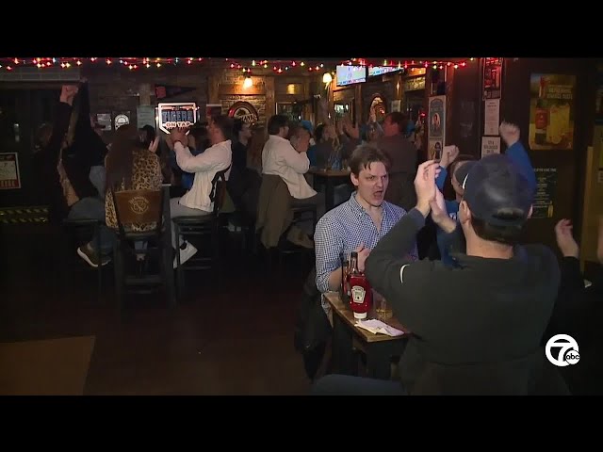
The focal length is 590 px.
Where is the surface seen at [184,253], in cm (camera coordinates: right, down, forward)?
(-98, 23, 494)

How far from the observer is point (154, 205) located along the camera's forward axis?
4.13m

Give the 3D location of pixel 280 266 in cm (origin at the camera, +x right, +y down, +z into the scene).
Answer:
(-20, 37, 551)

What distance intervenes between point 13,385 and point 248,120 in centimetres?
709

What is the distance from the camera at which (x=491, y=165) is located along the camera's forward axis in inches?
69.1

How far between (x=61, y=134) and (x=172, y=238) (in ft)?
4.79

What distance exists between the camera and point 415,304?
169 cm

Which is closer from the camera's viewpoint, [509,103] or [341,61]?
[509,103]

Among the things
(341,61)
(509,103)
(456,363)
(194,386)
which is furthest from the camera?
(341,61)

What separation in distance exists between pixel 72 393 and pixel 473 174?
2423 mm

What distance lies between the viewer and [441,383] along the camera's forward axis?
1732mm

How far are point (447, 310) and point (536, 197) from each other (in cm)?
309

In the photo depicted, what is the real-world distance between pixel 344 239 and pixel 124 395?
1451 mm

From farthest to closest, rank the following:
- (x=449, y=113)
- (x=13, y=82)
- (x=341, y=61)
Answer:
1. (x=13, y=82)
2. (x=341, y=61)
3. (x=449, y=113)

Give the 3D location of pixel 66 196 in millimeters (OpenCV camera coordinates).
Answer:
(-2023, -255, 5102)

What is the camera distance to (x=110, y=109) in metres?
9.20

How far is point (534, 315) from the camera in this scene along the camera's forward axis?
169cm

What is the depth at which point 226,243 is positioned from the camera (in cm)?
658

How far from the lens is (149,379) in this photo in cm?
328

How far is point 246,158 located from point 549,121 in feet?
9.94

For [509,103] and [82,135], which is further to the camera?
[82,135]

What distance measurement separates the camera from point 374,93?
805cm

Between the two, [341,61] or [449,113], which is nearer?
[449,113]
